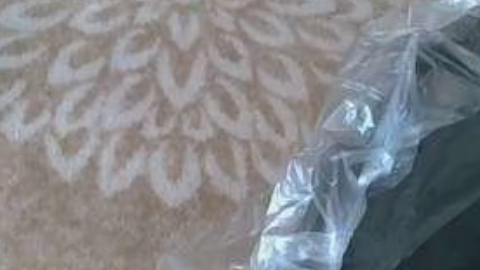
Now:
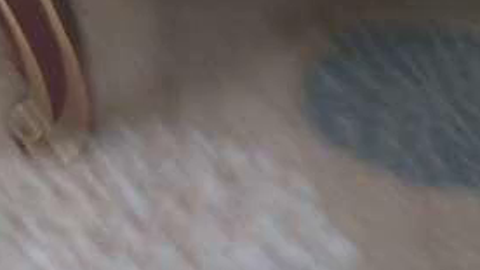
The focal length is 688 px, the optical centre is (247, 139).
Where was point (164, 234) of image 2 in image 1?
out of view
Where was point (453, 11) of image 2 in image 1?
out of view
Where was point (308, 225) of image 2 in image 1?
out of view
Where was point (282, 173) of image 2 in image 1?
out of view
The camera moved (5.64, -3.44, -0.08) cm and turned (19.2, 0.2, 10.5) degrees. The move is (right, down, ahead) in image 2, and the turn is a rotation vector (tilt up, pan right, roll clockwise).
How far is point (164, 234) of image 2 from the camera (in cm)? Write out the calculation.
Match in image 1: out of view, so can't triangulate
Depth by eye ≈ 71.1 cm
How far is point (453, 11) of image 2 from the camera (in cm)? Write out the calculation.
Match in image 1: out of view, so can't triangulate
Depth by eye ≈ 109.5 cm
